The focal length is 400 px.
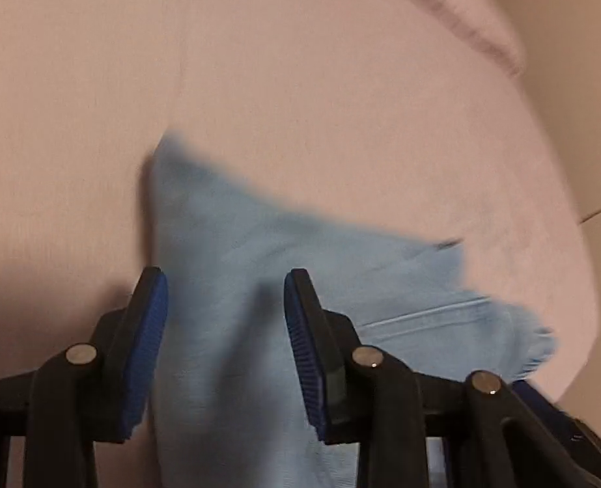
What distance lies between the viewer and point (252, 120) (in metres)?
0.224

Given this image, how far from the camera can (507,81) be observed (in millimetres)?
747

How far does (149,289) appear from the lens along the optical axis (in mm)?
104

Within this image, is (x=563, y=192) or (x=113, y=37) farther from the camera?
(x=563, y=192)

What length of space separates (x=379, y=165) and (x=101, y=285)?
216 mm

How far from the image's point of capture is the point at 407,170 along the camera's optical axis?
0.313 m

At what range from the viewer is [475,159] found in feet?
1.375

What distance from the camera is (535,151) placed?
2.110 ft

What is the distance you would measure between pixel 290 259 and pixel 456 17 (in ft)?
2.317

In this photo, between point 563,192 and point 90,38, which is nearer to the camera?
point 90,38

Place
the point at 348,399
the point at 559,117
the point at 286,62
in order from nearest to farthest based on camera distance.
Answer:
the point at 348,399
the point at 286,62
the point at 559,117

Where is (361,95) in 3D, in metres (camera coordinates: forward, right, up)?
(0.315, 0.054, 0.121)

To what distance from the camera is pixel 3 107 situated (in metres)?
0.131

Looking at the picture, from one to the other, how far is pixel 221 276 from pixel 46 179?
82 millimetres

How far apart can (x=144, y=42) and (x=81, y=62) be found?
0.044 metres

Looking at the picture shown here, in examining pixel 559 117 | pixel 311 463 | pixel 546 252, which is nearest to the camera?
pixel 311 463

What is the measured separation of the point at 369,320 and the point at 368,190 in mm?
109

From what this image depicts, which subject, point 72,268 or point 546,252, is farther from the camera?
point 546,252

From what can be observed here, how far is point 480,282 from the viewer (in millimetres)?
325

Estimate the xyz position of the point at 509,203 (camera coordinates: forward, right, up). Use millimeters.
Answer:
(440, 257, 39)

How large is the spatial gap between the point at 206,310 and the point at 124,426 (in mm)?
81

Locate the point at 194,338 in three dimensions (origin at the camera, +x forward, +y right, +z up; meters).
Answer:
(0.142, -0.038, -0.036)

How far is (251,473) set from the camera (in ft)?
0.454
